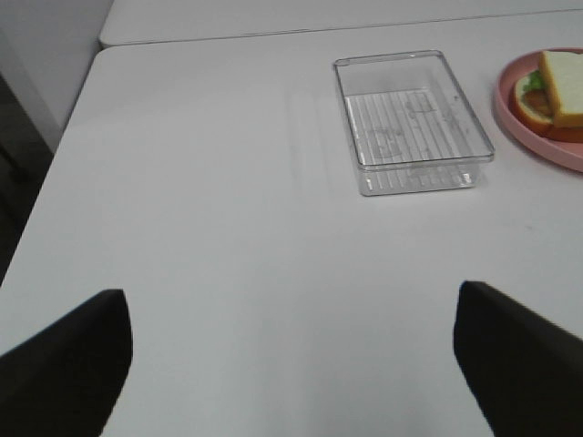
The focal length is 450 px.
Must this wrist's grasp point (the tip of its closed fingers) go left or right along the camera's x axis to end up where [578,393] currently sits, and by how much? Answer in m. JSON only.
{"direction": "right", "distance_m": 0.048}

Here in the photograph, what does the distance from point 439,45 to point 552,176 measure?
0.267m

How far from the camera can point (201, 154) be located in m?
0.524

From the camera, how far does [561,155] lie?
468 millimetres

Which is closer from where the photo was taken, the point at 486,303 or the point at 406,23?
the point at 486,303

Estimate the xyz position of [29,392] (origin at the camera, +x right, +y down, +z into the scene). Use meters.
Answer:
(-0.044, 0.033, 0.077)

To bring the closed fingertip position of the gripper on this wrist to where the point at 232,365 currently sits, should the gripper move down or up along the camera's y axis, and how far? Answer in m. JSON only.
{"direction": "down", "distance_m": 0.102}

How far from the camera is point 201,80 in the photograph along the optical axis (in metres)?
0.620

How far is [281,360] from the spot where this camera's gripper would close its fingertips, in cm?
25.9

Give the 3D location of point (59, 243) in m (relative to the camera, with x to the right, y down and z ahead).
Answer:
(-0.228, 0.044, 0.449)

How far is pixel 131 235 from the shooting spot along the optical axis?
451mm

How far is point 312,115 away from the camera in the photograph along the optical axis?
561 millimetres

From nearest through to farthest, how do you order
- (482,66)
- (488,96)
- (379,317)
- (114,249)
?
1. (379,317)
2. (114,249)
3. (488,96)
4. (482,66)

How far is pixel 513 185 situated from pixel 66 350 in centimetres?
47.4

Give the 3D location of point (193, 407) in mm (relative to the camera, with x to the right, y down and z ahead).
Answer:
(-72, 157, 341)

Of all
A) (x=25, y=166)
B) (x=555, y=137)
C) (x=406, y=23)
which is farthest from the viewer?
(x=25, y=166)

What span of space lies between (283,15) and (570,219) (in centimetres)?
51.3

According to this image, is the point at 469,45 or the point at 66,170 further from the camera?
the point at 469,45

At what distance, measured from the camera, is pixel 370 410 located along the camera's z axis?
0.334m

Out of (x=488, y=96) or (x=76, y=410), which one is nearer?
(x=76, y=410)

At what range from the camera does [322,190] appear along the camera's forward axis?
1.569 feet

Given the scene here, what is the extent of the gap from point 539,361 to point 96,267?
0.415m

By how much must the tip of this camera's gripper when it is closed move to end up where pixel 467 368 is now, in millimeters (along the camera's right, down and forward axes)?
(45, 11, -6)

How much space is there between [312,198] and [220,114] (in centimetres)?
18.4

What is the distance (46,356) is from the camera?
84 millimetres

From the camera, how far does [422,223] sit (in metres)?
0.444

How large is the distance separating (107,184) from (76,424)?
440 mm
